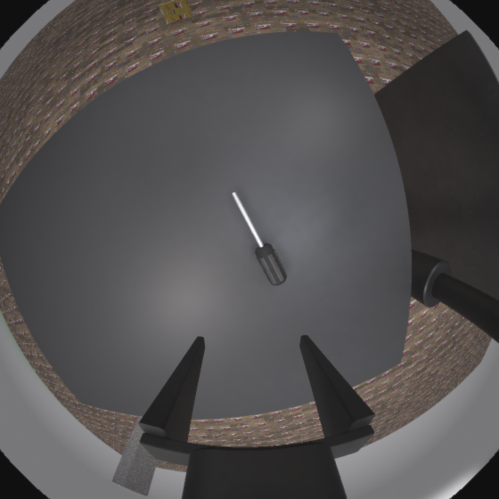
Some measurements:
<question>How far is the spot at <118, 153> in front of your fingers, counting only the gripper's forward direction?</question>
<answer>Approx. 4.1 in.</answer>
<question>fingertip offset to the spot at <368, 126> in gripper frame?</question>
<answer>The spot at <368, 126> is 6.4 in to the right, 8.9 in up and 4.0 in forward.</answer>
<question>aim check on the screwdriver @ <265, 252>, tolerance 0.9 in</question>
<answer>No</answer>
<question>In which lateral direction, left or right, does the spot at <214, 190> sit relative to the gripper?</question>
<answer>Should be left.</answer>
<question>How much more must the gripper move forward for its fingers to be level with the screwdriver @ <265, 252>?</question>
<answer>Approx. 3.3 in.</answer>
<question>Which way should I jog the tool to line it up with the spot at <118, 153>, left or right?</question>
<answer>Left, no doubt.</answer>
